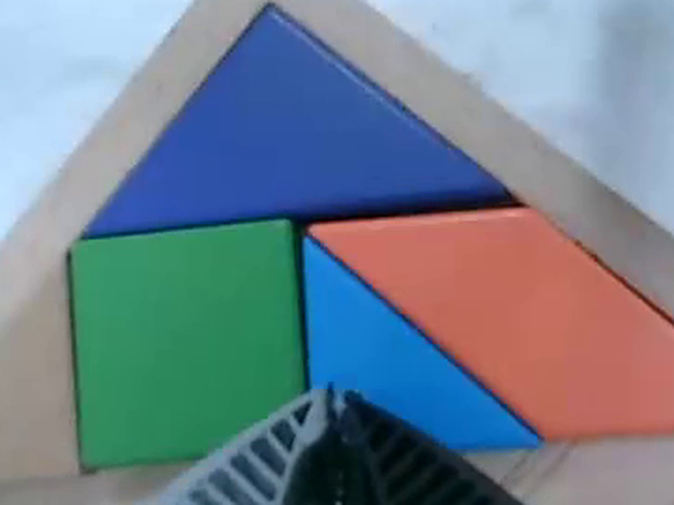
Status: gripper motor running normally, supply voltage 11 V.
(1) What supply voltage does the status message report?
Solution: The reported supply voltage is 11 V.
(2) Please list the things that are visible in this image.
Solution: Visible are a dark blue triangle, a green square, a light blue triangle, an orange parallelogram, a wooden tray, a pale surface and the ribbed fingers of a gripper.
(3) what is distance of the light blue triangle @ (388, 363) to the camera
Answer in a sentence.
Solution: Along the camera's viewing axis, the light blue triangle @ (388, 363) is 12.3 centimetres out.
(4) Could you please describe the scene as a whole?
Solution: Several brightly coloured flat pieces are fitted together inside a light wooden tray, which rests on a pale surface. A dark blue triangle sits above a green square, a lighter blue triangle and an orange parallelogram. The ribbed fingers of a gripper extend into view from the bottom edge.
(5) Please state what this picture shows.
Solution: The picture shows a gripper over a wooden tray holding coloured geometric puzzle pieces.
